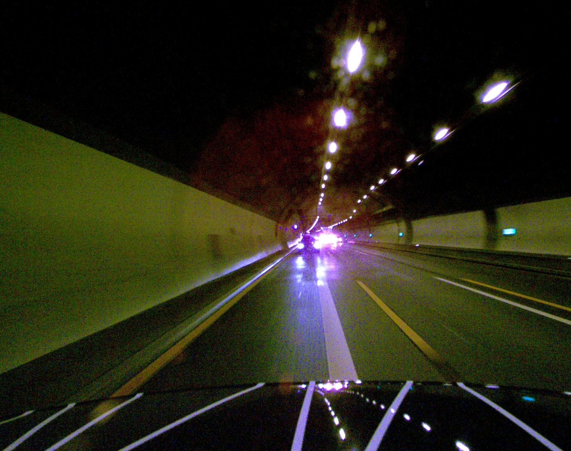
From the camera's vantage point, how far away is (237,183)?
42.0ft

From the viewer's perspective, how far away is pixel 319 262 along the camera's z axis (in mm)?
16827

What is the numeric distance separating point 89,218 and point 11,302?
1.74 m

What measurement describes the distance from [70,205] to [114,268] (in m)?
1.40

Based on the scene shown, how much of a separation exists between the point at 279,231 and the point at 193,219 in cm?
2353

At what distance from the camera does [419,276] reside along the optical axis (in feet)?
33.8

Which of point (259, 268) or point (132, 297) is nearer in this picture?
point (132, 297)

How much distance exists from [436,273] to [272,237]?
17716 millimetres

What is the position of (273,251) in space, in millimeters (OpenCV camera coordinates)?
(-936, 2289, 25655)

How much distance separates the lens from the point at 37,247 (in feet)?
14.1

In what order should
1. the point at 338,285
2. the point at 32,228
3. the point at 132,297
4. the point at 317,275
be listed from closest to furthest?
the point at 32,228 → the point at 132,297 → the point at 338,285 → the point at 317,275

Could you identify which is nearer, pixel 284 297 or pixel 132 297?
pixel 132 297

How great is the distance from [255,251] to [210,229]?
769cm

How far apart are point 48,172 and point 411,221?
36566 millimetres

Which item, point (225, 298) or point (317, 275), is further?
point (317, 275)

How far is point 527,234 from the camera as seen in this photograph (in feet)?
53.0

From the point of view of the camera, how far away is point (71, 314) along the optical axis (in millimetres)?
4574

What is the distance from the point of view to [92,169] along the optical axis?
5.17 meters

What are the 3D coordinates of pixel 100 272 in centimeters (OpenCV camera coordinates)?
(-319, 84, 536)

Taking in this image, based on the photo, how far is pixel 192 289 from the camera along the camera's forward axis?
27.8 feet

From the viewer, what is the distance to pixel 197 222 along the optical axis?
32.0 feet

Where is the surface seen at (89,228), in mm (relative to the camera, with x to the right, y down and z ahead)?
(-3276, 54, 5239)

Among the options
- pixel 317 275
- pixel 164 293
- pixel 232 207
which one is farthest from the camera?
pixel 232 207
